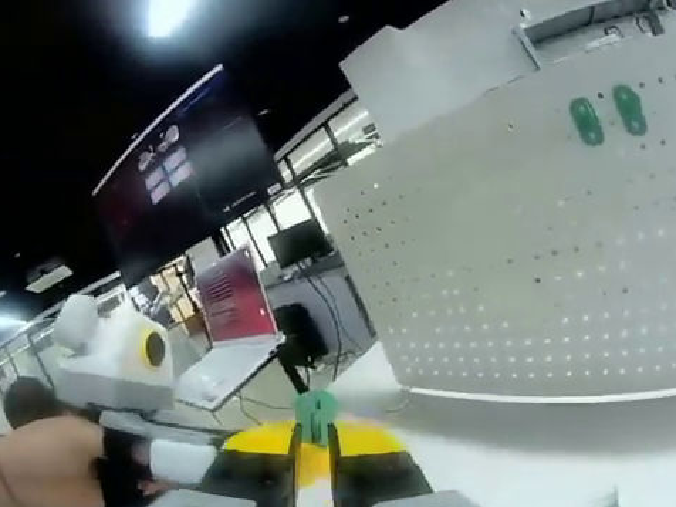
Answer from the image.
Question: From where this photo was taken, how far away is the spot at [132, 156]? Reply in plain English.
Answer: About 0.655 metres from the camera.

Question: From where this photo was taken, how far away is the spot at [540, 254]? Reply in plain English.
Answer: About 0.258 metres from the camera.

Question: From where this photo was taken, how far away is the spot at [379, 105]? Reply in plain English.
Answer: About 2.684 metres from the camera.

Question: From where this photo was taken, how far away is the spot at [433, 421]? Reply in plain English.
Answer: About 0.375 metres from the camera.

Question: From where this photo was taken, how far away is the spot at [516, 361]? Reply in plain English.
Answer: About 0.313 metres from the camera.

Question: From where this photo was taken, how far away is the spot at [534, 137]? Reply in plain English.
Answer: About 0.220 metres from the camera.

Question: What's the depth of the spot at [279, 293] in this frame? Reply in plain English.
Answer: Somewhere near 2.776 metres.

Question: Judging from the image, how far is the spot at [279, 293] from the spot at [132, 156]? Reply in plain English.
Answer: Somewhere around 2.220 metres.

